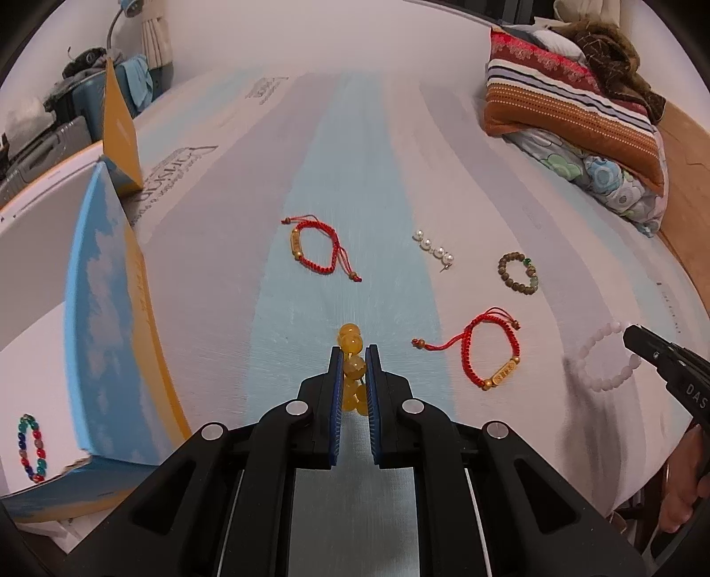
(1) What depth would a depth sensor at the camera report for the spot at (258,178)?
Solution: Roughly 33.3 cm
(2) is the spot at (477,224) nearer to camera compared to the spot at (149,272)
Write 1 for yes and 0 for no.
Solution: 0
(3) What distance separates the spot at (149,272) from the spot at (468,314)?
Solution: Roughly 30.5 cm
(4) Farther one, the spot at (151,182) or the spot at (253,108)?
Solution: The spot at (253,108)
(5) Of the two, the spot at (468,314) and the spot at (495,149), which one is farther back?
Solution: The spot at (495,149)
(6) Find the real distance, not the image one, between the spot at (477,224) and the spot at (253,108).
Solution: Roughly 64.4 cm
